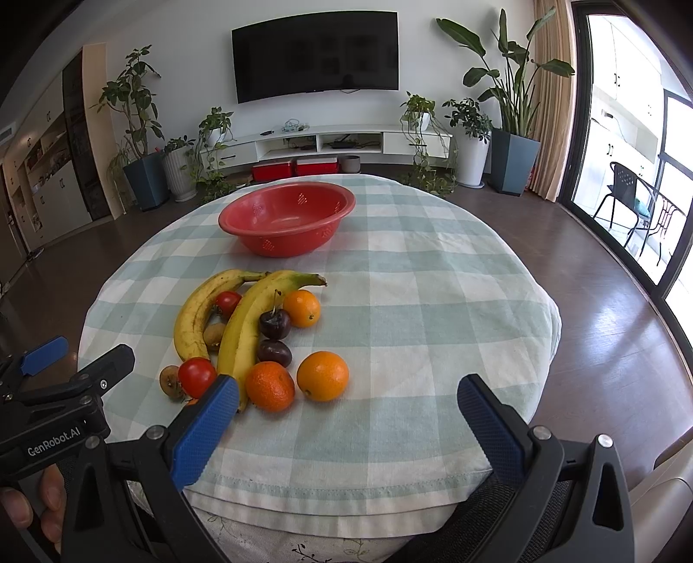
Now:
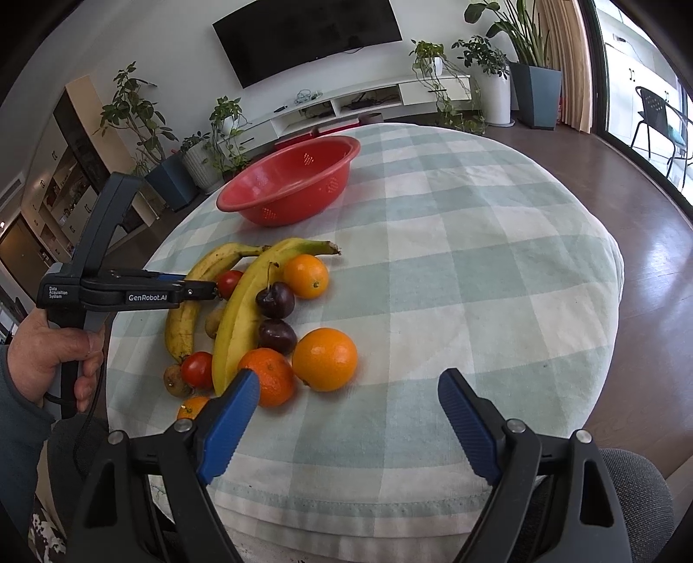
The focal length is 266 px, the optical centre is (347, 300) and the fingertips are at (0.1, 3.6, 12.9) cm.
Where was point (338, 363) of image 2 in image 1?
[337, 379]
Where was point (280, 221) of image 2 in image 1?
[275, 254]
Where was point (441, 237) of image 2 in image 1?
[413, 292]
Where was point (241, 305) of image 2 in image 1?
[245, 323]
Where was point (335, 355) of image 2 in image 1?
[335, 372]
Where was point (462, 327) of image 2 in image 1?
[426, 362]
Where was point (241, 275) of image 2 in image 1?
[239, 296]
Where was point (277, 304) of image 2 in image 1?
[279, 328]
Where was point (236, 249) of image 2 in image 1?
[239, 274]
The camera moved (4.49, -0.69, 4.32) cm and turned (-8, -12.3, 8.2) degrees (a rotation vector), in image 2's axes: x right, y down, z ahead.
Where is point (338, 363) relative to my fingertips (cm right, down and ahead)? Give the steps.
In image 1: (337, 379)
Lens distortion: small
Without the rotation = (337, 379) rotated by (8, 12.3, -8.2) degrees = (403, 338)
Shift in x = 403 - 338 = 65 px
Pixels from centre = 403 - 347 = 56 px
Depth = (focal length * move right - pixels from centre * move ahead) / shift = (266 * 4.49 - 56 * 4.32) / 65 = (1194.34 - 241.92) / 65 = 952.42 / 65 = 14.7 cm
Right of the camera = (x - centre x) * depth / focal length = (338 - 347) * 14.7 / 266 = -0.5 cm
Down from the camera = (y - centre y) * depth / focal length = (363 - 300) * 14.7 / 266 = 3.5 cm
Offset = (right, down, depth) - fingertips = (-0.5, 3.5, 14.7) - (0.1, 3.6, 12.9) = (-0.6, -0.1, 1.8) cm
Would the fingertips close on that exact spot? no
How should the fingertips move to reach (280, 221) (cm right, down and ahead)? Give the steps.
In image 1: (275, 254)
Lens distortion: small
Without the rotation = (275, 254) rotated by (8, 12.3, -8.2) degrees = (324, 224)
Shift in x = 324 - 280 = 44 px
Pixels from centre = 324 - 347 = -23 px
Depth = (focal length * move right - pixels from centre * move ahead) / shift = (266 * 4.49 - (-23) * 4.32) / 44 = (1194.34 - (-99.36)) / 44 = 1293.7 / 44 = 29.4 cm
Right of the camera: about -7.7 cm
Down from the camera: about -9.2 cm
Offset = (right, down, depth) - fingertips = (-7.7, -9.2, 29.4) - (0.1, 3.6, 12.9) = (-7.8, -12.8, 16.5) cm
Would the fingertips close on that exact spot? no
